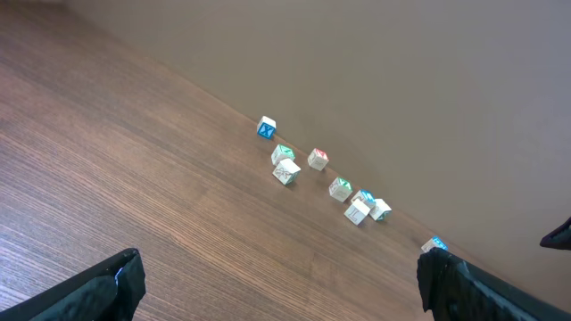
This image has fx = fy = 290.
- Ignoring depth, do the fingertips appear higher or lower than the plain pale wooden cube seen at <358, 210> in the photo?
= lower
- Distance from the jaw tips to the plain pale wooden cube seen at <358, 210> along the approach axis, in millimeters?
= 343
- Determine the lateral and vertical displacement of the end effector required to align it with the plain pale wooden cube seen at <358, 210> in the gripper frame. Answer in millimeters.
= 124 right, 227 down
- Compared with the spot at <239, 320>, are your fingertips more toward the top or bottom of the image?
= top
